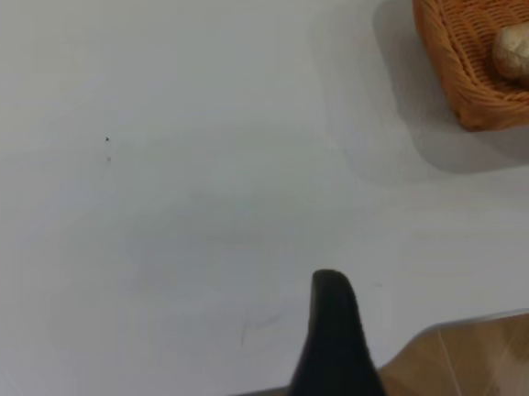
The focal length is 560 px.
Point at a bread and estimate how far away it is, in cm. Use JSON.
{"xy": [512, 50], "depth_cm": 46.3}
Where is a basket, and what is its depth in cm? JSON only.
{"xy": [468, 93], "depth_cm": 40.4}
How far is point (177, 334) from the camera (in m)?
0.419
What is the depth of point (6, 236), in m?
0.461
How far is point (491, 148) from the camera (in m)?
0.480
